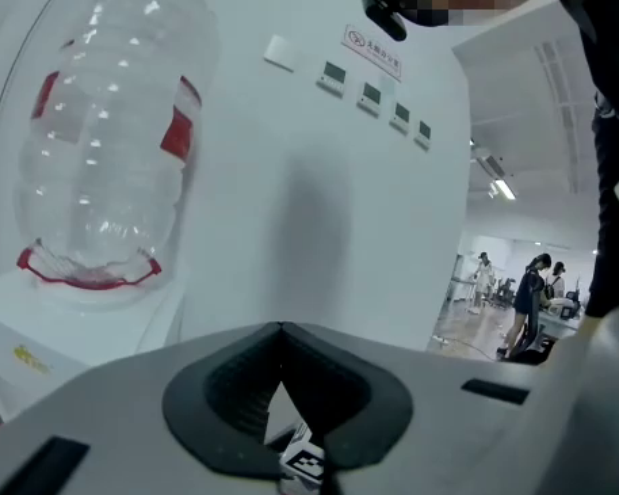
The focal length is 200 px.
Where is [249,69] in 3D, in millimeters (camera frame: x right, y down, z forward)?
(-129, -418, 364)

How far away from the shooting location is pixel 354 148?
1.699 feet

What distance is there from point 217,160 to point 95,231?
273mm

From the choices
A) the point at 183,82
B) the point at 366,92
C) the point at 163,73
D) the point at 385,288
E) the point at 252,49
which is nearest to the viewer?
the point at 163,73

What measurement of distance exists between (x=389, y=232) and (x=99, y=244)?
0.705m

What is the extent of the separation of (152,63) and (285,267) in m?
0.452

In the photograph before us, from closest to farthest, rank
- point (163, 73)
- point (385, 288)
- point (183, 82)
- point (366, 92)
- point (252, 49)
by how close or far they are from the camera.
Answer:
1. point (163, 73)
2. point (183, 82)
3. point (252, 49)
4. point (366, 92)
5. point (385, 288)

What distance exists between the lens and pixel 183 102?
18.3cm

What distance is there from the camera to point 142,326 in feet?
0.664

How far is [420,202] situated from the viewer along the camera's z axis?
664mm

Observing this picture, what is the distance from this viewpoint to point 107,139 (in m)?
0.129

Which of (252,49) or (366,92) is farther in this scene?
(366,92)

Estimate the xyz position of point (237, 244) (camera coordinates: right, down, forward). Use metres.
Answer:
(-0.158, -0.005, 0.433)

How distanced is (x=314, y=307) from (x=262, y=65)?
2.076ft

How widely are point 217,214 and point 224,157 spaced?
126mm

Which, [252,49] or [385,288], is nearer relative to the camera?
[252,49]

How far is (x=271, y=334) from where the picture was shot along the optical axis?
0.098 metres

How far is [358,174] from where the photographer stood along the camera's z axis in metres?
0.536

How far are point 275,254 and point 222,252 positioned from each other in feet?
0.400

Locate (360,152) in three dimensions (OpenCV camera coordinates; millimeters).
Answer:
(148, -259, 529)

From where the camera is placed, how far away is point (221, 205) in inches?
15.86

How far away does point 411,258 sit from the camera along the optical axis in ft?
2.238

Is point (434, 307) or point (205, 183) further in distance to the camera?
point (434, 307)
